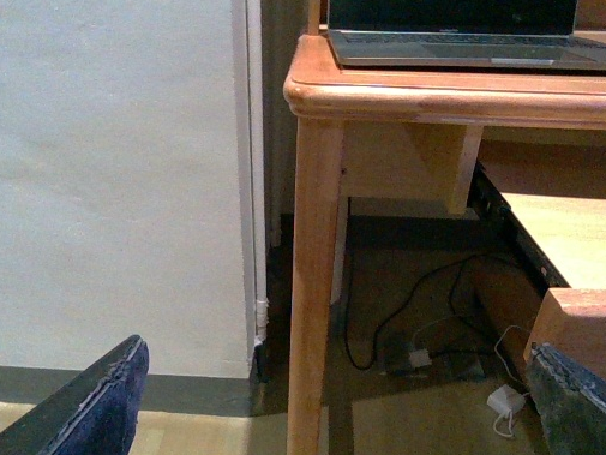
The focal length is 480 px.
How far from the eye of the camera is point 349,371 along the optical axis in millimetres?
1106

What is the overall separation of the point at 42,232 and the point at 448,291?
1085 mm

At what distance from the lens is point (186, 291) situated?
2.719 feet

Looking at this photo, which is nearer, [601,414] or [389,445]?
[601,414]

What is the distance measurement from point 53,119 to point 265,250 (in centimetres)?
44.1

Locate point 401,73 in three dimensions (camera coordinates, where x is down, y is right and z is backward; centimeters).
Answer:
(-12.4, 8.0, -39.8)

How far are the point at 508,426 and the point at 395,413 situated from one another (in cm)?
23.3

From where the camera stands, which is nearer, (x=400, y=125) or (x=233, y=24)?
(x=400, y=125)

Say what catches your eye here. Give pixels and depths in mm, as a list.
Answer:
- desk leg (312,322): 473 mm
- white adapter (507,401): 1024 mm
- wall (67,166): 715 mm

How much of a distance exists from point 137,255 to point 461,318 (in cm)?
89.4

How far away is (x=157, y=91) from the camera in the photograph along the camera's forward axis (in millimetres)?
667

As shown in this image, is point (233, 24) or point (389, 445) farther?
point (389, 445)

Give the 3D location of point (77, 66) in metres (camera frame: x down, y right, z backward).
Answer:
(-0.216, -0.303, -0.648)

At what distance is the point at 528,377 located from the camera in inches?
3.99

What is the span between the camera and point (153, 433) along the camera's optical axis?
36.24 inches

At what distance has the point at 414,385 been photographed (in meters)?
1.070

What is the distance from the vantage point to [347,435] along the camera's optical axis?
3.097 feet

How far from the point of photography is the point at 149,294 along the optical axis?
0.832 meters
